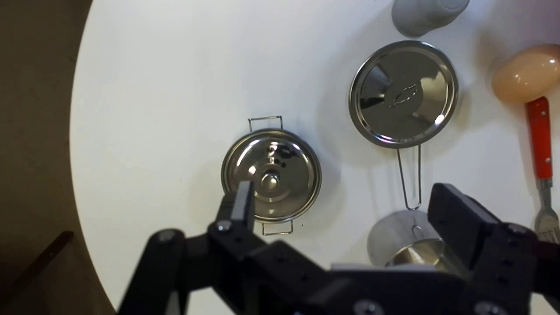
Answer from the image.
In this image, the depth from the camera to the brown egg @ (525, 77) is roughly 27.8 centimetres.
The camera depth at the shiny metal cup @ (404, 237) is 31.6 centimetres.
